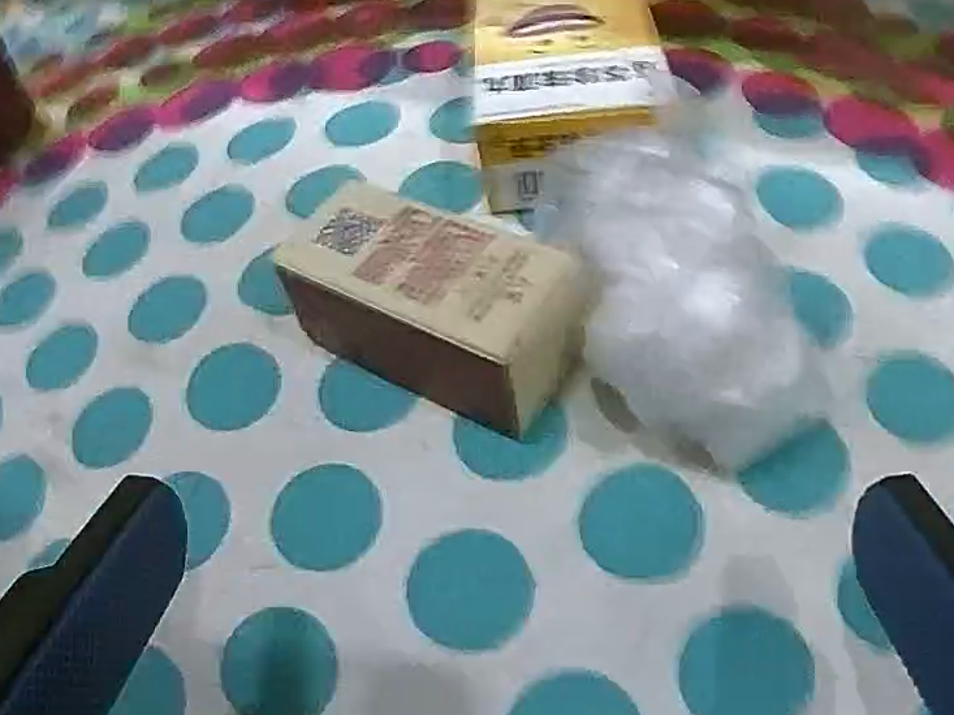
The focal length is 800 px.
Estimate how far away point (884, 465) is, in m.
0.145
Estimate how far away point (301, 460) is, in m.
0.163
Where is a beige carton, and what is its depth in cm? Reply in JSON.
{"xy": [434, 300], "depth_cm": 15.3}
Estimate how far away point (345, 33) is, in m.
0.295
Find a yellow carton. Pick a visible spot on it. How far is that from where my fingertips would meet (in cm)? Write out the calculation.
Where the fingertips would meet: pixel (528, 472), depth ≈ 12.9 cm
Yellow carton: pixel (564, 78), depth ≈ 20.1 cm
Ahead = object depth − fingertip depth = 20.1 − 12.9 = 7.2 cm
Right of the fingertips ≈ 1.0 cm
Down from the fingertips ≈ -8.0 cm
Straight-line distance = √(ahead² + right² + down²) = √(7.2² + 1.0² + (-8.0)²) = 10.8 cm
